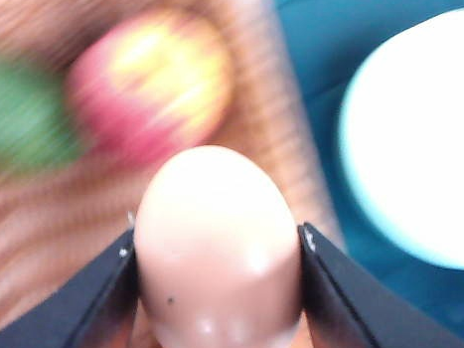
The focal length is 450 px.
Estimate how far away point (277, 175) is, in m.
0.229
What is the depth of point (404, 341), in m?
0.074
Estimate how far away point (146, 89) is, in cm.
21.1
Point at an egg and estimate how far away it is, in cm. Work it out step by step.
Position in the image: (217, 245)
Endpoints: (139, 259), (299, 255)
Apparent span = √((299 − 139)² + (259 − 255)²) = 160 px
True span ≈ 3.9 cm
Depth = focal length × true span ÷ apparent span = 450 × 3.9 ÷ 160 = 11.0 cm
